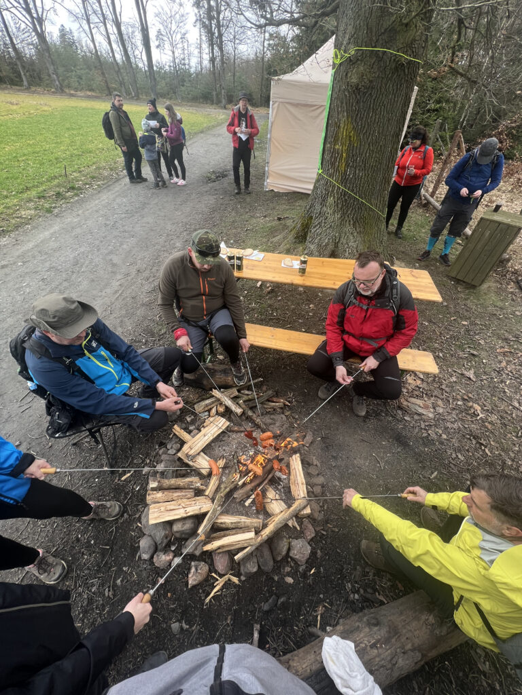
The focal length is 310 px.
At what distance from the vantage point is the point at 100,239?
7832 mm

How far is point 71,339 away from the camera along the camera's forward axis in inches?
103

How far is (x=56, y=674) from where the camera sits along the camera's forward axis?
1.50 meters

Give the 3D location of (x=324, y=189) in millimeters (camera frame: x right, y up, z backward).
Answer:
(1151, 2875, -5633)

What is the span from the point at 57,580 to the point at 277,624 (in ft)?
6.11

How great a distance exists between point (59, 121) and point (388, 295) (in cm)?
2671

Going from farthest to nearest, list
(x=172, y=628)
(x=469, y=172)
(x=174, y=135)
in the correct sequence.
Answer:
(x=174, y=135)
(x=469, y=172)
(x=172, y=628)

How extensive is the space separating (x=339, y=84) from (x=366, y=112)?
59cm

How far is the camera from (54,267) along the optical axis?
6.73 m

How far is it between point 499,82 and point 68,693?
27.9 feet

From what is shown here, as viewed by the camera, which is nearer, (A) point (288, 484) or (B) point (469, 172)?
(A) point (288, 484)

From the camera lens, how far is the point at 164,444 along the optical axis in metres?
3.51

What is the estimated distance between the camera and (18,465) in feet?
7.58

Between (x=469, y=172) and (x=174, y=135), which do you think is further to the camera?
(x=174, y=135)

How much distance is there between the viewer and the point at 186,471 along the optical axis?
10.6 feet

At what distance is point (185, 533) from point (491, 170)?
299 inches

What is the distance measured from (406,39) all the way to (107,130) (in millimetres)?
9047

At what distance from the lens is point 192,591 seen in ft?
8.39

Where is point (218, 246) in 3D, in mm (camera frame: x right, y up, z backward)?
(-482, 1153, -3527)

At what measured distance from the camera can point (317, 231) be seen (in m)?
5.84

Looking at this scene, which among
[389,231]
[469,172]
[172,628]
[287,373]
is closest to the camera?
[172,628]

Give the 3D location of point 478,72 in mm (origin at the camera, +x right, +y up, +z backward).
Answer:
(3734, 4739, -5348)

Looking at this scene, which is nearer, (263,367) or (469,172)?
(263,367)
